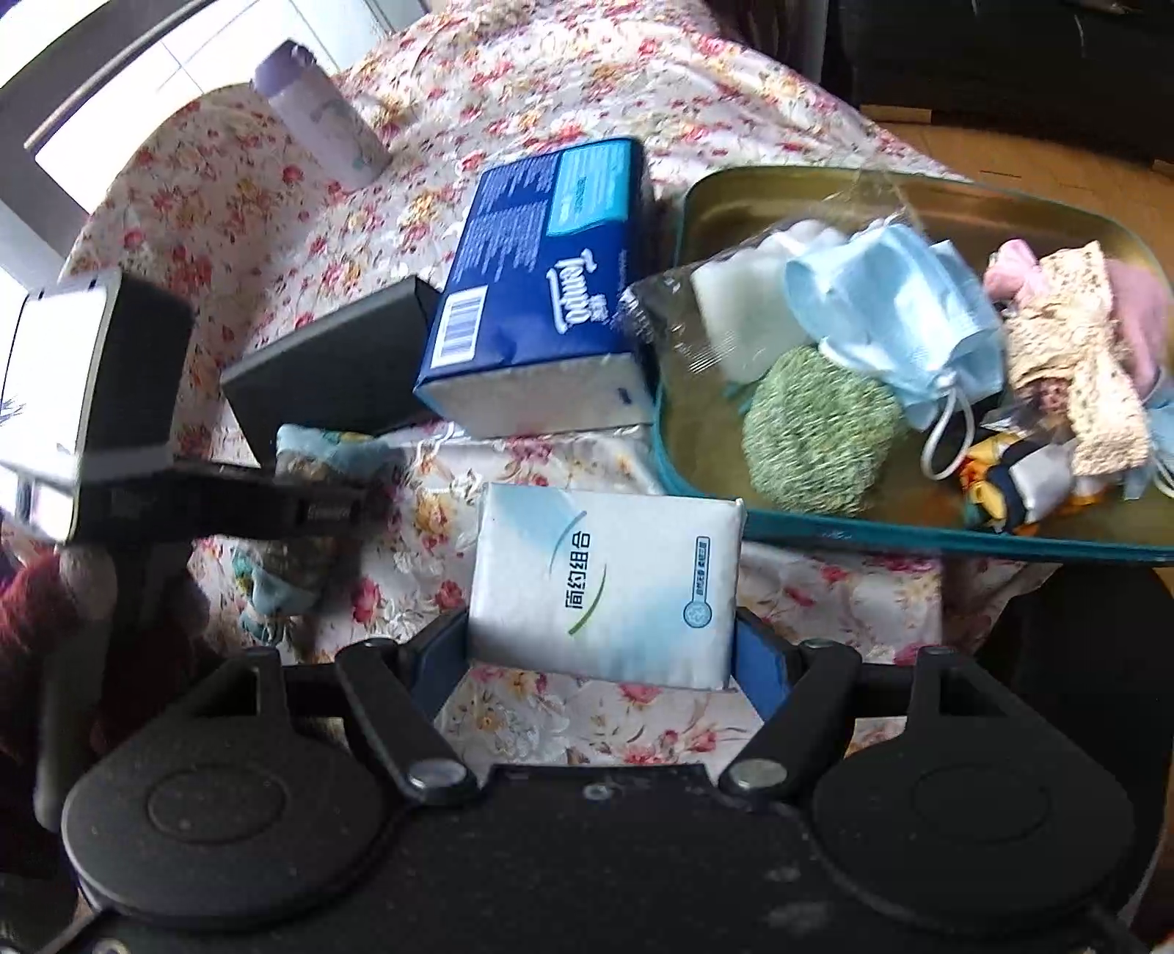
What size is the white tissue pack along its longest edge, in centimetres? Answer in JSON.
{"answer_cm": 6}
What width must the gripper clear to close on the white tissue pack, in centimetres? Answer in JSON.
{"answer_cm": 4}
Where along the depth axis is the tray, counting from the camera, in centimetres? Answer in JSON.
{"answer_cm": 17}
